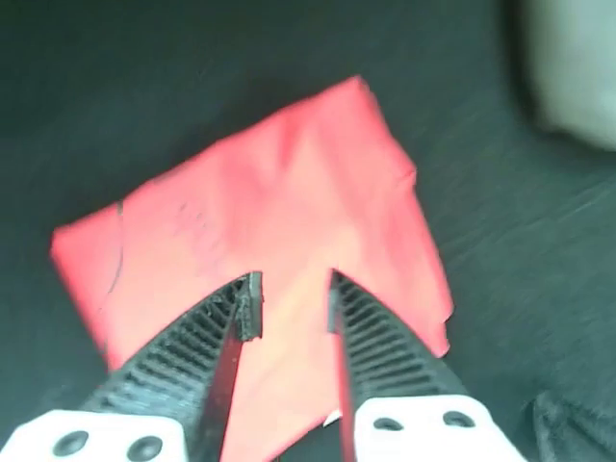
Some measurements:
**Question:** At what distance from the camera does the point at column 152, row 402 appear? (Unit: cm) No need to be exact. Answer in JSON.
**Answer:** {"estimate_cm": 8}

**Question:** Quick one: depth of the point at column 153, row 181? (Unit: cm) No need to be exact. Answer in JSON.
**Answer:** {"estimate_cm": 23}

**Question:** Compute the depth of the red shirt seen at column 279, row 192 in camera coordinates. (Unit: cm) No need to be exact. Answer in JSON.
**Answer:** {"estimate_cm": 23}

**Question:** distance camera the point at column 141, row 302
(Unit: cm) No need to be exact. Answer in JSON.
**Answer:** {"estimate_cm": 23}

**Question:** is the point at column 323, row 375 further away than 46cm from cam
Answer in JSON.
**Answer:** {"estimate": false}

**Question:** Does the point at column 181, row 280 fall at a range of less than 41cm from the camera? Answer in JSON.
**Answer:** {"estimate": true}

